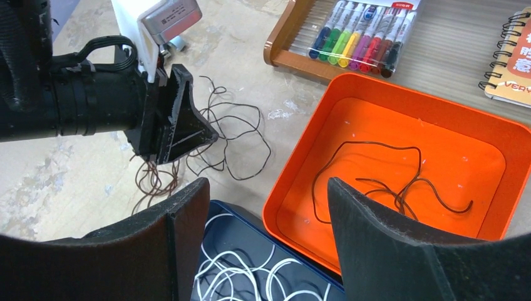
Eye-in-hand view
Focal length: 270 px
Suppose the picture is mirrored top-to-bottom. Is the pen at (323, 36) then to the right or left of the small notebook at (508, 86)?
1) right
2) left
2

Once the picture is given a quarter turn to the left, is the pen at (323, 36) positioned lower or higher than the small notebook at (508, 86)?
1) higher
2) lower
2

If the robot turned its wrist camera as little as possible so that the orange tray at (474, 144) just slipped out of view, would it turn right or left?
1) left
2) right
1

